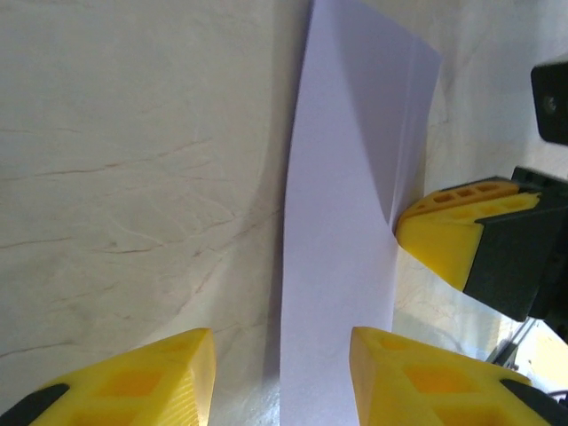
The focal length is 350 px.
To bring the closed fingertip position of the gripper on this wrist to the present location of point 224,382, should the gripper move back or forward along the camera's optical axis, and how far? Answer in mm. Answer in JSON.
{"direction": "forward", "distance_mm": 31}

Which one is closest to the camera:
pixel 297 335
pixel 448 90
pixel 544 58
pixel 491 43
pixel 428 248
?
pixel 297 335

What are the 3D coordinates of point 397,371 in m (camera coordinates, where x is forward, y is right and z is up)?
(0.067, 0.023, -0.030)

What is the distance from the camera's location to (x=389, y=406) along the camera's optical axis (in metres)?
0.06

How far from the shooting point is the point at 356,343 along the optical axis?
0.283ft

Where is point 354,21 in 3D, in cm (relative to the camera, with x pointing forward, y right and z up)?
(13.2, 2.9, 7.3)

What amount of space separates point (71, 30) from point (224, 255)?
0.07m

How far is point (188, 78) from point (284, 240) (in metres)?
0.07

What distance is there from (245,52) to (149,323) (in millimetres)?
83

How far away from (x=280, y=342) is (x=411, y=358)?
7.7 cm

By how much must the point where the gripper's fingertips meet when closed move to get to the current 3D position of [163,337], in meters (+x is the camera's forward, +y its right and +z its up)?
(0.010, -0.035, -0.001)

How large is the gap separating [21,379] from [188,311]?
0.140 feet

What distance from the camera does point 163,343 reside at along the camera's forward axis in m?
0.08

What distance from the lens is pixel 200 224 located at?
0.10 m

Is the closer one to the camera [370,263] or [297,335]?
[297,335]

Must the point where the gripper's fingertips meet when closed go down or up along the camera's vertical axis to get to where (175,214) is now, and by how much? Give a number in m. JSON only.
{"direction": "up", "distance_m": 0.035}

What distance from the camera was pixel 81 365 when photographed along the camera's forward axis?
0.289 ft

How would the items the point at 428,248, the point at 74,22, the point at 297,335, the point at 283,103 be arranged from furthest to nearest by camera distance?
the point at 428,248 > the point at 297,335 > the point at 283,103 > the point at 74,22

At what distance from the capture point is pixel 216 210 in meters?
0.11

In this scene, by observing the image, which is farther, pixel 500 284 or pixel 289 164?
pixel 500 284

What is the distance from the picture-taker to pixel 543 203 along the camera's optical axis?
15.4cm

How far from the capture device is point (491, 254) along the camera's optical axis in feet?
0.51

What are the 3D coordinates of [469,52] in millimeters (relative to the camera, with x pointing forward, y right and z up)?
(206, 114, 97)

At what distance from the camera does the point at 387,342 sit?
0.262 ft

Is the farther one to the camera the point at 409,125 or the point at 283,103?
the point at 409,125

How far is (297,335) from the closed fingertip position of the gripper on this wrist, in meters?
0.06

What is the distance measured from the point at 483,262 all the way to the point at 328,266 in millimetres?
71
